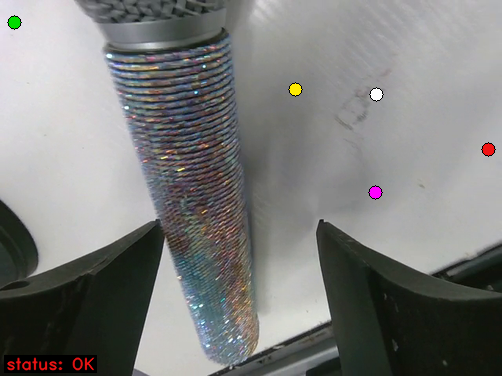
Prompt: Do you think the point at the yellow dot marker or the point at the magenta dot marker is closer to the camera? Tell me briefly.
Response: Looks like the point at the yellow dot marker.

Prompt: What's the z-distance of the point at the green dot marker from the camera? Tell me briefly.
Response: Somewhere near 5 inches.

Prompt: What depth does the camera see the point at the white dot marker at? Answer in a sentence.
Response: It's roughly 5 inches from the lens.

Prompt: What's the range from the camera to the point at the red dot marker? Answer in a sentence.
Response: Its depth is about 5 inches.

